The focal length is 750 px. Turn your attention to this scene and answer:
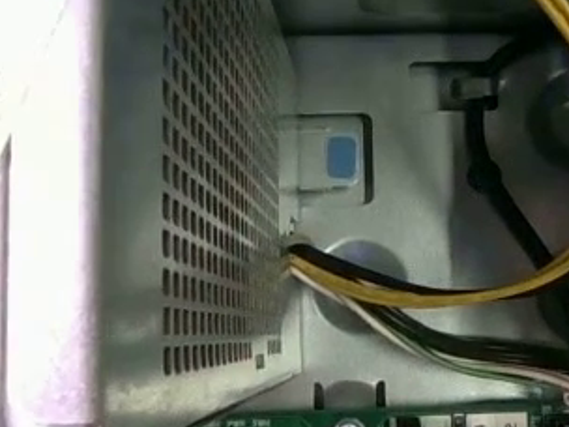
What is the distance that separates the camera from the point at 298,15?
21.3cm

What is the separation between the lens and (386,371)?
20.6cm

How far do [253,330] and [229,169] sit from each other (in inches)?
1.31

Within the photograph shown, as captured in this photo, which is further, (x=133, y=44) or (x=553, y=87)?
(x=553, y=87)

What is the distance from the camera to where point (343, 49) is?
8.84 inches

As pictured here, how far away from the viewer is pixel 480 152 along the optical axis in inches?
8.37

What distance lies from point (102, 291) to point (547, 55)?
0.609 ft

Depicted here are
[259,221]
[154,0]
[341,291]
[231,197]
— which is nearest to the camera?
[154,0]

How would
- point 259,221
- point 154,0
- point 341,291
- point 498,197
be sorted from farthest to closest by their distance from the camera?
point 498,197, point 341,291, point 259,221, point 154,0

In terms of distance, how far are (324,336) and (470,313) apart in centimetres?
4.2

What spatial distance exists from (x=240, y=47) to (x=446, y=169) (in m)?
0.098

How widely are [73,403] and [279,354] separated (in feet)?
0.359

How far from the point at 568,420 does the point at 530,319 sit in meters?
0.032

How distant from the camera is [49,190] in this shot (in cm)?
6.4

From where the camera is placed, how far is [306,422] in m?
0.198

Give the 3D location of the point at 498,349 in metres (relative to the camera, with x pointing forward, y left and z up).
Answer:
(0.192, -0.057, -0.036)

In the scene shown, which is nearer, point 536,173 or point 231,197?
point 231,197

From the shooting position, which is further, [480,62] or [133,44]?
[480,62]

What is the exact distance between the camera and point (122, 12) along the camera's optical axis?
0.073 metres

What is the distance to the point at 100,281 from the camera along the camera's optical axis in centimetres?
6.4

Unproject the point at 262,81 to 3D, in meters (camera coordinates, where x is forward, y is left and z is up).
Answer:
(0.161, 0.004, 0.027)

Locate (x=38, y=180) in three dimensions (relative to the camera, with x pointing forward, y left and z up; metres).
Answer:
(0.065, 0.020, 0.003)

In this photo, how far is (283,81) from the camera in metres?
0.192
